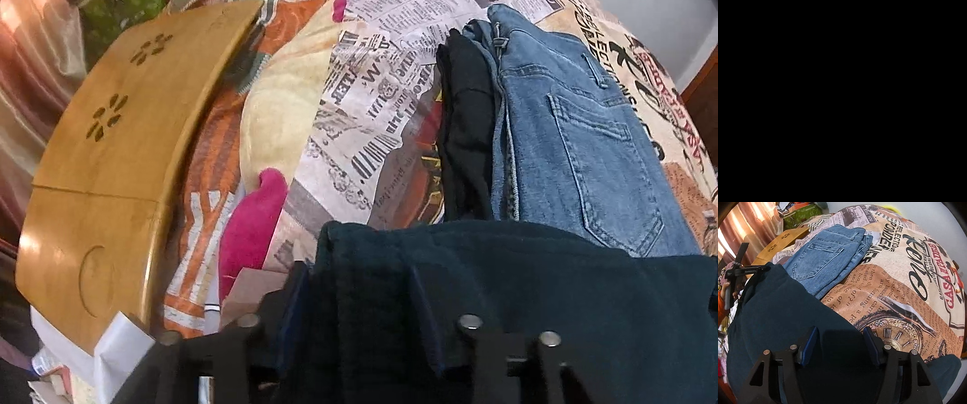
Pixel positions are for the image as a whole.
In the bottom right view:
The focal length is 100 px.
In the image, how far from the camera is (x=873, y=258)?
0.185 meters

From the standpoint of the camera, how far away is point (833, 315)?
118 mm

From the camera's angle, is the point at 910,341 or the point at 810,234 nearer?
the point at 910,341

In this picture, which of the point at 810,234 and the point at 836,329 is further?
the point at 810,234

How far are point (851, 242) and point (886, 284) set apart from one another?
0.516 feet

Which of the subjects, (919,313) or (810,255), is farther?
(810,255)

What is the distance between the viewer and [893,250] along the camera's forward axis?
0.207 m

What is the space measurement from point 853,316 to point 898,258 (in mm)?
176

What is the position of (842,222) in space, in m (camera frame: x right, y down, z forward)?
(0.013, -0.375, 0.315)

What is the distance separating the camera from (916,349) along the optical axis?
0.099 m

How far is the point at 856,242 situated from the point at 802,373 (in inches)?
11.41

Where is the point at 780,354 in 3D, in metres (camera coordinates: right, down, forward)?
(-0.049, 0.041, 0.061)

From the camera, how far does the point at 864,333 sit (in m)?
0.105

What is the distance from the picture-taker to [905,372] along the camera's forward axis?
0.048 m

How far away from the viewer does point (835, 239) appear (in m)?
0.235

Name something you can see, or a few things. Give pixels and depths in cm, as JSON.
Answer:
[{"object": "printed cover", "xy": [904, 287], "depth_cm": 13.8}]

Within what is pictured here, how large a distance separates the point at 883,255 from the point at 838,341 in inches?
8.19

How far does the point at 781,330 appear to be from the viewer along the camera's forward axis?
0.108 m
